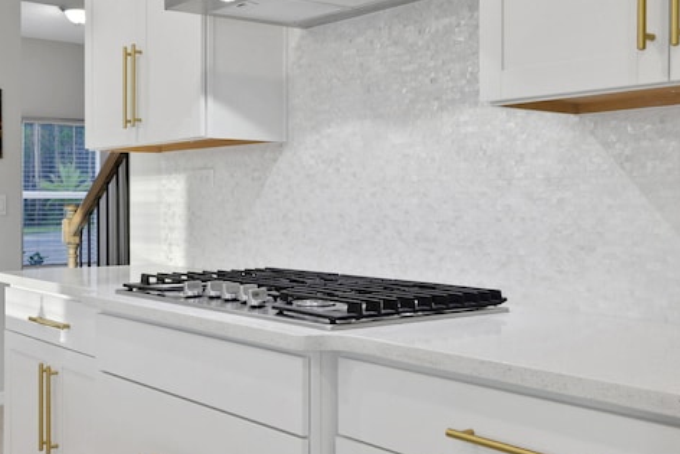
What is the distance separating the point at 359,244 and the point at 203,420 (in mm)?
833

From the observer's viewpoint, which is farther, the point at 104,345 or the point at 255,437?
the point at 104,345

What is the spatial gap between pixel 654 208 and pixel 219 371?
1.00 meters

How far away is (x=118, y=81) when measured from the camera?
304cm

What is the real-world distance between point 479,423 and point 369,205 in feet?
3.96

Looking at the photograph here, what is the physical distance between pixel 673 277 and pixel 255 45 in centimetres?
150

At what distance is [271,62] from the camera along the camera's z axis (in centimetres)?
280

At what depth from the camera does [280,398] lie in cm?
173

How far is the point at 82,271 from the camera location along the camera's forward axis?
10.2ft

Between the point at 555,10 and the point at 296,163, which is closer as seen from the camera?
the point at 555,10

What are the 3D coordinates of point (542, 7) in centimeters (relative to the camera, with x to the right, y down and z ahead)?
(39, -42, 167)

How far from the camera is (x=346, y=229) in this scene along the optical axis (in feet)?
8.63

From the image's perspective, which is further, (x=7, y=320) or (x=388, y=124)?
(x=7, y=320)

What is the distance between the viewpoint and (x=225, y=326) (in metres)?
1.83

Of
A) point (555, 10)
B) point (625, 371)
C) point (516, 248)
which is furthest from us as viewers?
point (516, 248)

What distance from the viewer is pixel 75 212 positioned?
4075 mm

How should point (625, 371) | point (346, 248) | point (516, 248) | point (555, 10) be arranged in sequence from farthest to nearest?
point (346, 248), point (516, 248), point (555, 10), point (625, 371)

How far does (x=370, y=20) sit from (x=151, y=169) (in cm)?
138

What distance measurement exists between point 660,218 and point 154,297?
122 centimetres

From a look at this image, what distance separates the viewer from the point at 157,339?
211 centimetres

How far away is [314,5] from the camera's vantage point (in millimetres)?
2433

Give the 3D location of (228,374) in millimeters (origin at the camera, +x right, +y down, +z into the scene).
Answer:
(-242, 318, 1870)

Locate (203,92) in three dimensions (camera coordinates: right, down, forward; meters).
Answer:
(-0.42, -0.41, 2.63)
